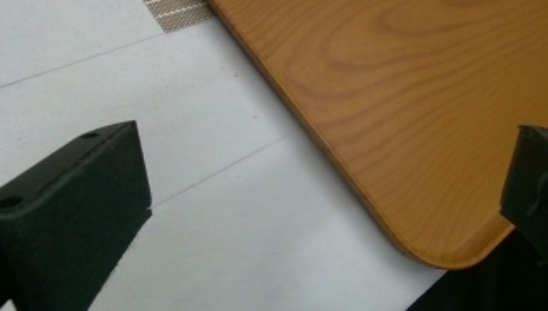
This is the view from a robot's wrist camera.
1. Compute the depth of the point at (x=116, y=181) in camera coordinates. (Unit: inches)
3.1 in.
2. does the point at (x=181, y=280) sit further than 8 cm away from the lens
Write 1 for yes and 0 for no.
1
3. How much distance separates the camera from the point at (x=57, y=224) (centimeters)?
6.3 cm.
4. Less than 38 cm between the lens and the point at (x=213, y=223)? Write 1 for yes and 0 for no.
1
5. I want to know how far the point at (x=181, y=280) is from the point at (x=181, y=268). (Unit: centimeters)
0.5 cm.
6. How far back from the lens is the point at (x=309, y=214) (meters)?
0.182 m.
